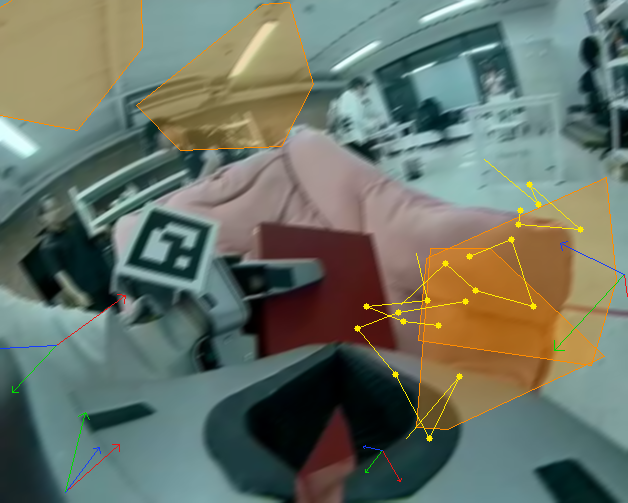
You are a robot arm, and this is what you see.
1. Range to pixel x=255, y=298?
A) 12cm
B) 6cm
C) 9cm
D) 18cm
D
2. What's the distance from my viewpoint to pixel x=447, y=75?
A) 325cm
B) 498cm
A
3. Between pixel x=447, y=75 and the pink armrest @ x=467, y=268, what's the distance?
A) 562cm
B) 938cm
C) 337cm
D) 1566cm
A
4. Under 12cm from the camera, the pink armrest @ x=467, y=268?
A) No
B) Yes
A
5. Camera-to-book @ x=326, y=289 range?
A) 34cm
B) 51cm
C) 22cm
C
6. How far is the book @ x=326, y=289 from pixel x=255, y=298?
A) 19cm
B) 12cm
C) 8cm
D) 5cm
C
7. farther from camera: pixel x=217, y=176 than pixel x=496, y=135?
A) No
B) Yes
A
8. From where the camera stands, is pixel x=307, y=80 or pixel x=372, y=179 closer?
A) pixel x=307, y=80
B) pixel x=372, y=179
B
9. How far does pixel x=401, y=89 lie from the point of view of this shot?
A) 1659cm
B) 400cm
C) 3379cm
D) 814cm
B
